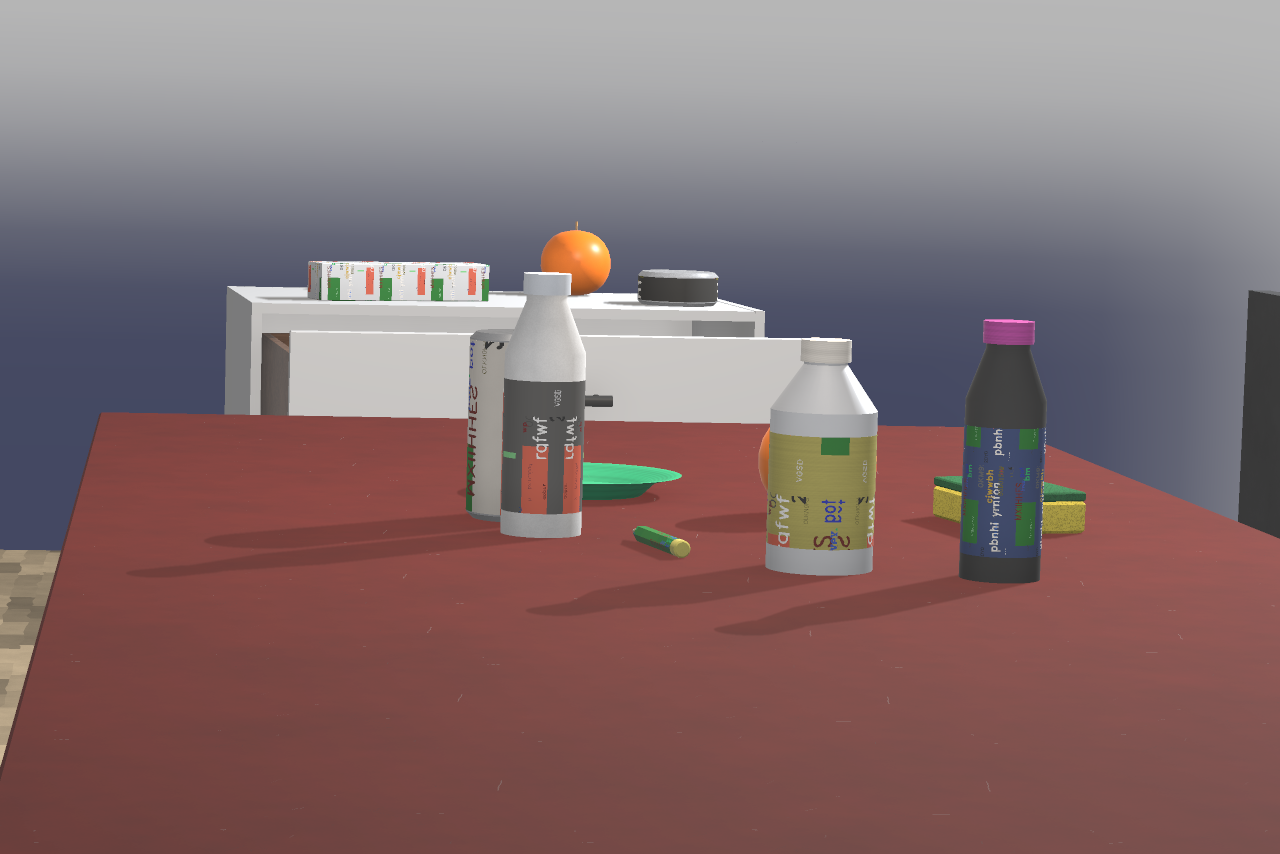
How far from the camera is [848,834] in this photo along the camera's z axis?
1.271 meters

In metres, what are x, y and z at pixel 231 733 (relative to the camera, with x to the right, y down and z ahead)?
(-0.173, 0.130, 1.437)

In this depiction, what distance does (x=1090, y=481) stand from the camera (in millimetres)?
2553

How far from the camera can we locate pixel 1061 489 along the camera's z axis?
2238 mm

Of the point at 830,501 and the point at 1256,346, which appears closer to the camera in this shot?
the point at 830,501

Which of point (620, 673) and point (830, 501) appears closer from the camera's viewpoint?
point (620, 673)

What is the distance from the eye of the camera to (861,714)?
5.011 feet

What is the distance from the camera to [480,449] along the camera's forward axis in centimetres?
219.5

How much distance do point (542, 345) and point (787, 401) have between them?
0.194 metres

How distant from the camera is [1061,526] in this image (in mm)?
2221

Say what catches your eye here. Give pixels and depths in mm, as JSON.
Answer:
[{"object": "bottle", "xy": [1003, 460], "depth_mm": 1968}]

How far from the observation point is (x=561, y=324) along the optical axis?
2119 mm

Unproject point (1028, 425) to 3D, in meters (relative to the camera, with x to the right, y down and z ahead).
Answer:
(0.226, -0.001, 1.969)

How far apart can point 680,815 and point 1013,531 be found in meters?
0.711

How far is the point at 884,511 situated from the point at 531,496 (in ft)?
1.014

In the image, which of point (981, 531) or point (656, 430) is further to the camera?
point (656, 430)

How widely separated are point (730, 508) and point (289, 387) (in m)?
0.974

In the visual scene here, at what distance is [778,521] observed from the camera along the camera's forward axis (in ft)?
6.548
